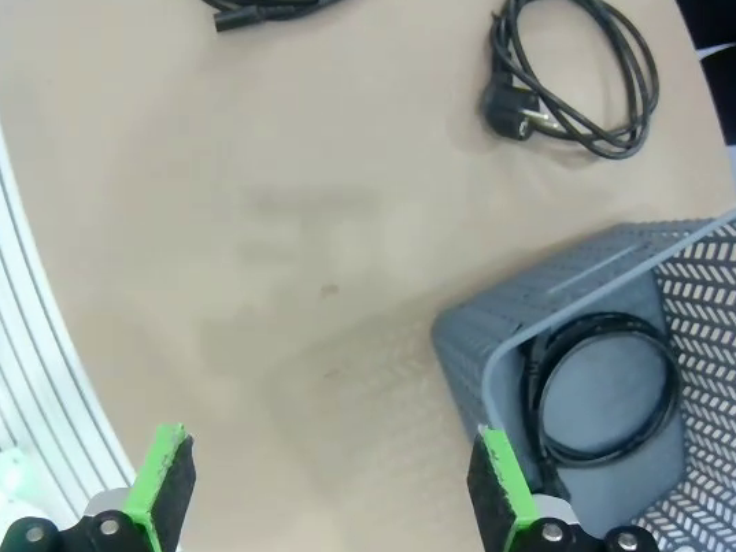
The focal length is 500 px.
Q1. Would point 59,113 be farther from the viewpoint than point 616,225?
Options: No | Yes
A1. No

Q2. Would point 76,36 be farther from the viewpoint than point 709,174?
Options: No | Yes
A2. No

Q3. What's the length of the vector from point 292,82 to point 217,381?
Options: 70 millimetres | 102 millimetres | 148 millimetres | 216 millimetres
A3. 216 millimetres

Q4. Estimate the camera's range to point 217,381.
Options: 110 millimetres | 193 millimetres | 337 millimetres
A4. 337 millimetres

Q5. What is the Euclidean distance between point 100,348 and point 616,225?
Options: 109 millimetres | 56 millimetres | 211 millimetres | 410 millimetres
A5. 410 millimetres

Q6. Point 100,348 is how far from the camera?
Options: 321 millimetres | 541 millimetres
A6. 321 millimetres

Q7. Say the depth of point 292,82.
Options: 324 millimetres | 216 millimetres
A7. 324 millimetres

